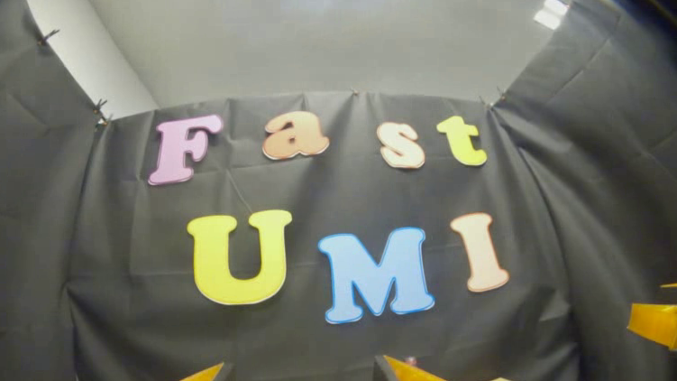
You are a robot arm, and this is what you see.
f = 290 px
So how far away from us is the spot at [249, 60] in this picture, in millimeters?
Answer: 2507 millimeters
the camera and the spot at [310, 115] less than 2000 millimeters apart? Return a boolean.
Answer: True
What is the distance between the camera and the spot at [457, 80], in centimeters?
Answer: 268.2 centimeters
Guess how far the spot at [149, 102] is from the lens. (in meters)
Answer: 2.429 meters
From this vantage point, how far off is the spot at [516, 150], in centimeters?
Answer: 115.6 centimeters
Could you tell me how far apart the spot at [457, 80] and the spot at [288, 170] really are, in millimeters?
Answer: 2527 millimeters
